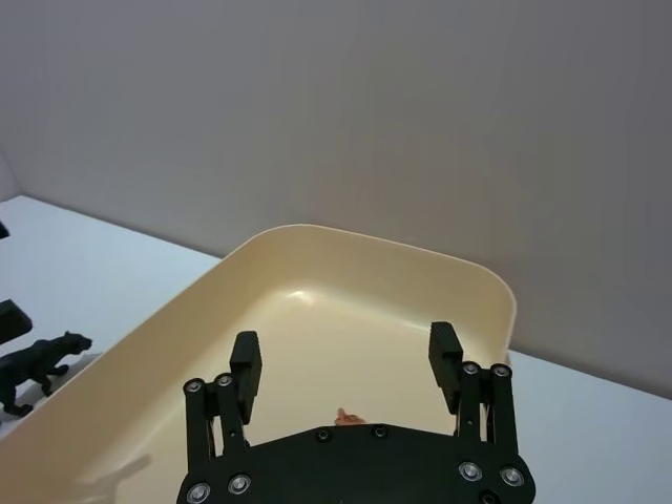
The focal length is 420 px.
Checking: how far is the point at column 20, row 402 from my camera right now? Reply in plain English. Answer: Relative to the camera, the point at column 20, row 402 sits at a depth of 14.4 inches.
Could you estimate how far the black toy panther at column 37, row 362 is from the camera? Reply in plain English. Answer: In camera coordinates, the black toy panther at column 37, row 362 has a depth of 14.0 inches.
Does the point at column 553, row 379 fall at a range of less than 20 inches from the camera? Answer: Yep.
